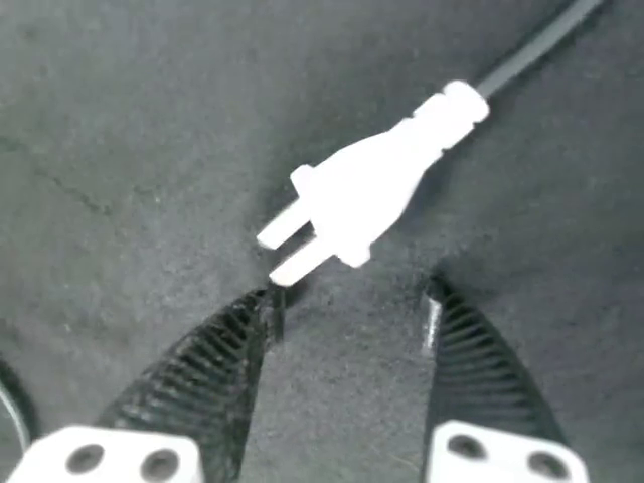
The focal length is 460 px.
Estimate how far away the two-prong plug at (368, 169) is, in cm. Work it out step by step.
True span: about 5.2 cm
Opposite edges: (276, 282), (426, 99)
Apparent span = sqrt((426 - 276)^2 + (282 - 99)^2) = 237 px
Distance = focal length * true span / apparent span = 460 * 5.2 / 237 = 10.1 cm
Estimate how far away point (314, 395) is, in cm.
14.4
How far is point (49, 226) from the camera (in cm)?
11.7
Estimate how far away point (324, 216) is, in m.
0.10
